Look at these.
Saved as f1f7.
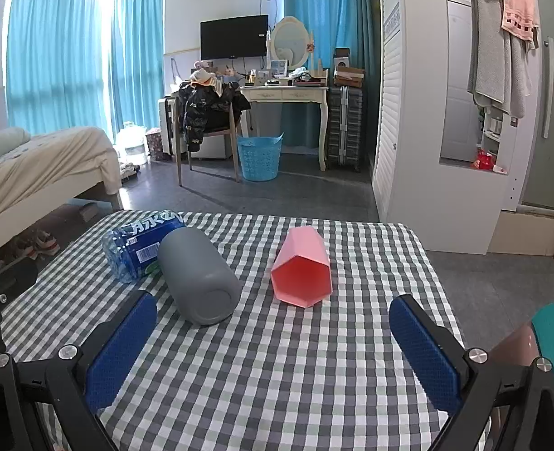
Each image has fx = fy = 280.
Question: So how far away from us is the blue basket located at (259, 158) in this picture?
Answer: About 200.7 cm.

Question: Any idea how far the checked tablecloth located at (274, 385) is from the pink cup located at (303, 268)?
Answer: Around 12.1 cm.

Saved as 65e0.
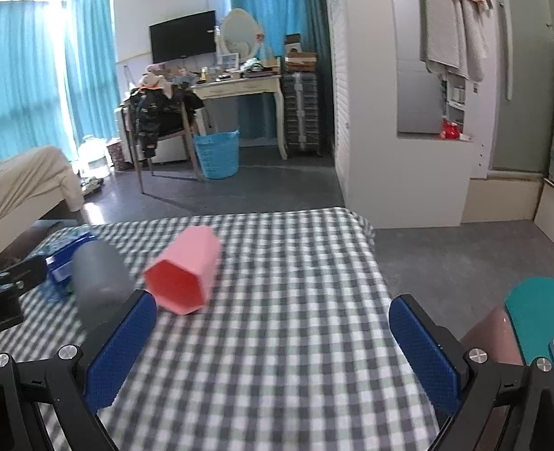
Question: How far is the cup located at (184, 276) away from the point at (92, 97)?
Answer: Approximately 365.0 cm.

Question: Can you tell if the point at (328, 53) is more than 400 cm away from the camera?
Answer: No

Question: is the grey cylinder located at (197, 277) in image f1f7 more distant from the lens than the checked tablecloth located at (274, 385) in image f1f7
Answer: Yes

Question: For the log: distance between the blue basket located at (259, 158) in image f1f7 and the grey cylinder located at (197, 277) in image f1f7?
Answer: About 183.4 cm, straight-line.

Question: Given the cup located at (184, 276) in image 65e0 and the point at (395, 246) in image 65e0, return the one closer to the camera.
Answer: Looks like the cup located at (184, 276) in image 65e0.

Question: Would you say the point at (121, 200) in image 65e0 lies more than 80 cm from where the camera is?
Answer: Yes

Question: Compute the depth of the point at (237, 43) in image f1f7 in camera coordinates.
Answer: That's 230.2 cm.

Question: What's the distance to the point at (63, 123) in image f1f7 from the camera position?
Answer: It's 239.6 cm away.

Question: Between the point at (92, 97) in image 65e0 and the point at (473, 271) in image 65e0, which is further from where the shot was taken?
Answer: I think the point at (92, 97) in image 65e0.

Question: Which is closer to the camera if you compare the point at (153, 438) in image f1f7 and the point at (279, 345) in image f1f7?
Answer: The point at (153, 438) in image f1f7 is nearer the lens.

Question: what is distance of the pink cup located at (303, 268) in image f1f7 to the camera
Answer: Depth: 28.4 cm.

